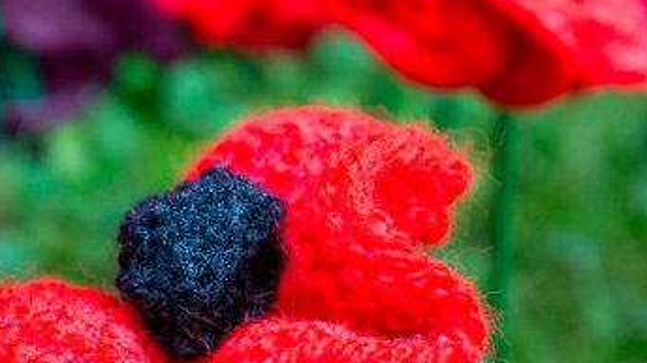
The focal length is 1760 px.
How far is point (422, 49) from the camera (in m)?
0.31
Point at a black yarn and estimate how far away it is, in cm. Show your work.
Position in the image: (202, 260)
Opposite edges: (153, 337), (252, 181)
Apparent size = sqrt((252 - 153)**2 + (337 - 181)**2) = 185 px
True size ~ 2.7 cm
Distance from the camera = focal length * true size / apparent size = 1760 * 2.7 / 185 = 25.7 cm
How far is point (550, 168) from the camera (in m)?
0.62
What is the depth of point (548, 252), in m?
0.58
